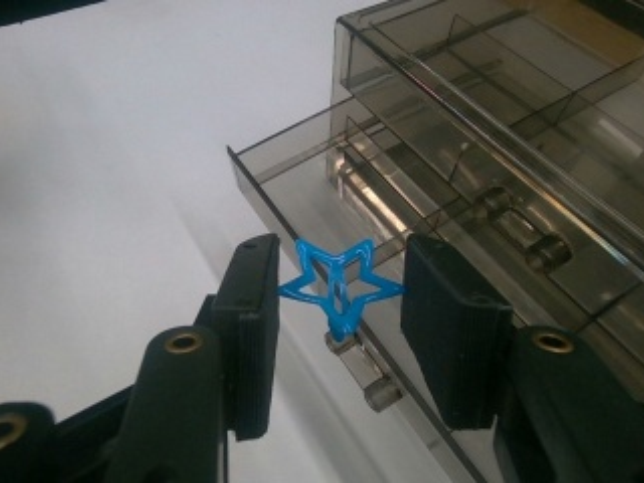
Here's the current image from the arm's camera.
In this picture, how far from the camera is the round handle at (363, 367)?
about 0.164 metres

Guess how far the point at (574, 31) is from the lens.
about 0.231 metres

